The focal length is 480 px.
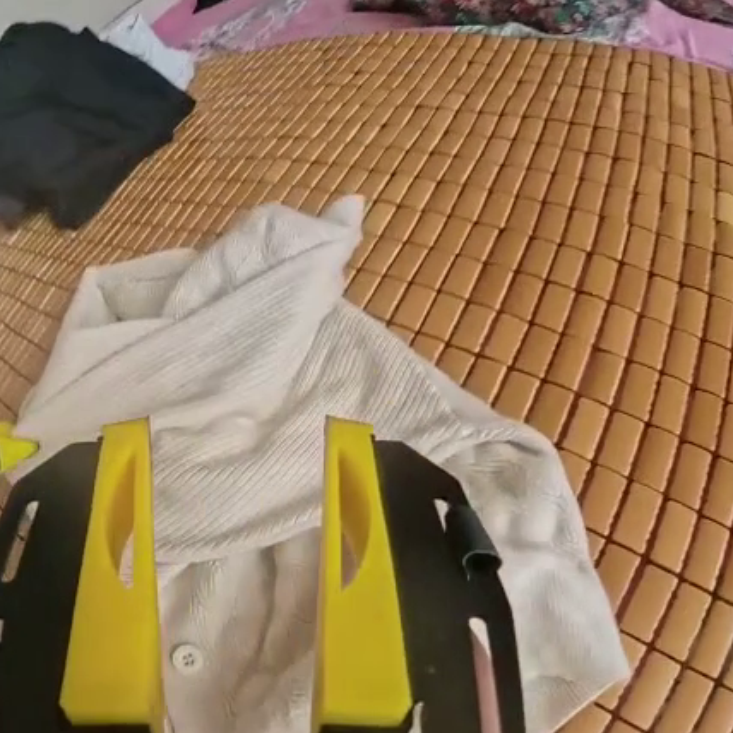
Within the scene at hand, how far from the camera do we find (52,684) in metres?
0.05

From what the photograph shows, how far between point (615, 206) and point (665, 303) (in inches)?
4.00

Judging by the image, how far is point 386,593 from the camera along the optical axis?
2.89 inches

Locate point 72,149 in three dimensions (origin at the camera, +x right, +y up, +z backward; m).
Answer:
(-0.439, 0.359, -0.622)

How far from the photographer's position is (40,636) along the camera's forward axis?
5.2cm

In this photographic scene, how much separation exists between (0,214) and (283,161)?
0.56 meters

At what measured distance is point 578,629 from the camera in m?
0.22

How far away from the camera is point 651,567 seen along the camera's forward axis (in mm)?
243

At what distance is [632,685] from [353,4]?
38.46 inches

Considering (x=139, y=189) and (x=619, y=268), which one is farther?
(x=139, y=189)

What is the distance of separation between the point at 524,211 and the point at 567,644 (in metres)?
0.33

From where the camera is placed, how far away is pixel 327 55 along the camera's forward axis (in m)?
0.67

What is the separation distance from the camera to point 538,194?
0.41m

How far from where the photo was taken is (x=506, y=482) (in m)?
0.26

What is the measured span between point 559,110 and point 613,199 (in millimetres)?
145

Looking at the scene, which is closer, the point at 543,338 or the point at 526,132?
the point at 543,338

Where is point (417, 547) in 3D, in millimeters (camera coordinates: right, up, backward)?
(10, -32, -83)

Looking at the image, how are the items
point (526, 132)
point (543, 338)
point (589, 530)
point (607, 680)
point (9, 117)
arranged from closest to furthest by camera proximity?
1. point (607, 680)
2. point (589, 530)
3. point (543, 338)
4. point (526, 132)
5. point (9, 117)

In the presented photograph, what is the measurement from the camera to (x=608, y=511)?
26.7 cm

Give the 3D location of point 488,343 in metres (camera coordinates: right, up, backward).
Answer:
(0.088, 0.017, -0.347)

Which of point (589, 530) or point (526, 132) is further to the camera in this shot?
point (526, 132)

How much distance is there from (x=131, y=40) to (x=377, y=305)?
0.70 metres

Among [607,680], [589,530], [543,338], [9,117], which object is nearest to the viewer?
[607,680]
